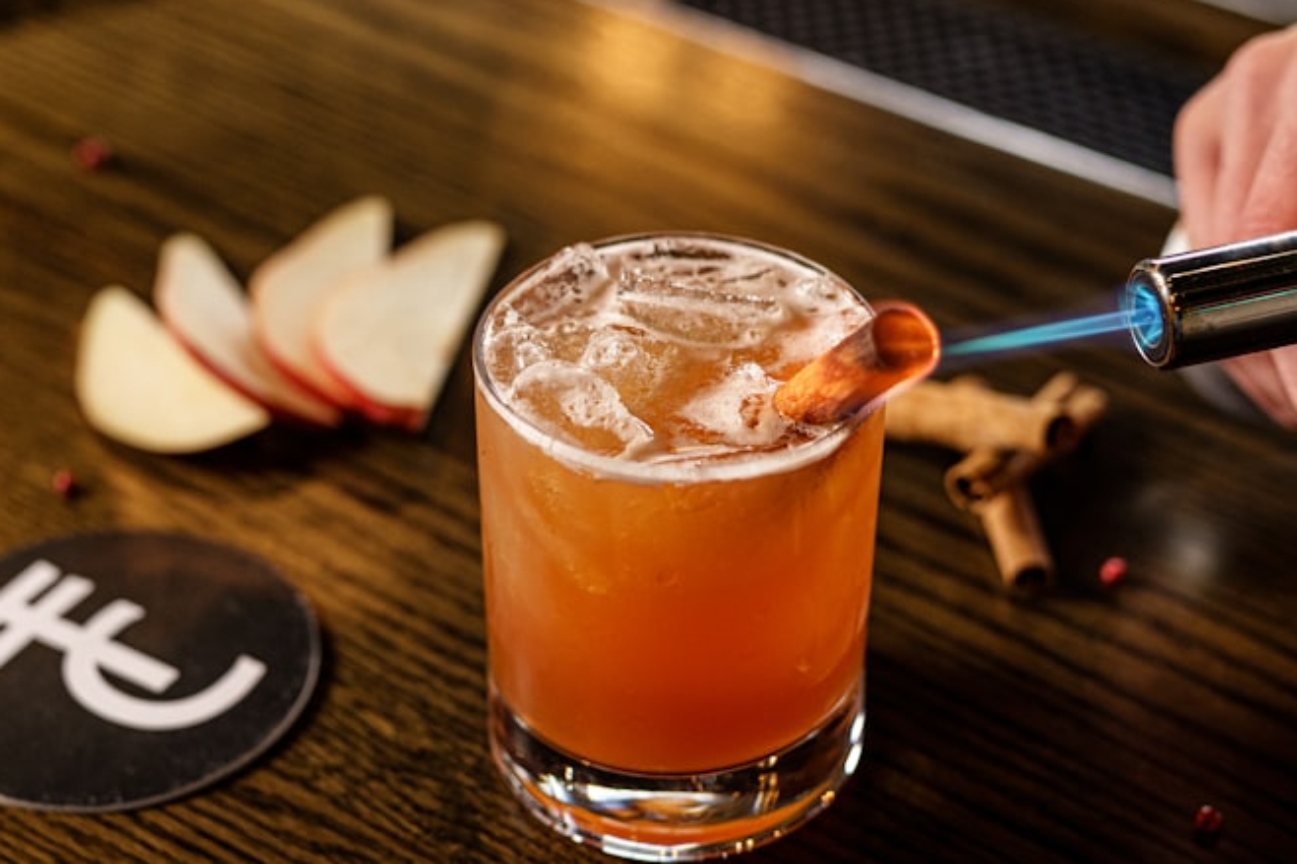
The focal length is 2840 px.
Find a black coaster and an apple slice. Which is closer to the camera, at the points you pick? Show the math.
Black coaster: pixel (105, 670), depth ≈ 62.3 cm
Apple slice: pixel (308, 288), depth ≈ 75.0 cm
Compare the depths: 62.3 < 75.0
Closer to the camera: black coaster
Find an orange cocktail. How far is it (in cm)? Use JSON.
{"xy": [670, 542], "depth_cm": 53.7}
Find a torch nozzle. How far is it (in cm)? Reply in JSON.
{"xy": [1254, 296], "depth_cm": 52.0}
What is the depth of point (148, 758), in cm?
60.1
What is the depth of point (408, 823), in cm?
58.5
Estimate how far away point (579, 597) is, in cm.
55.3
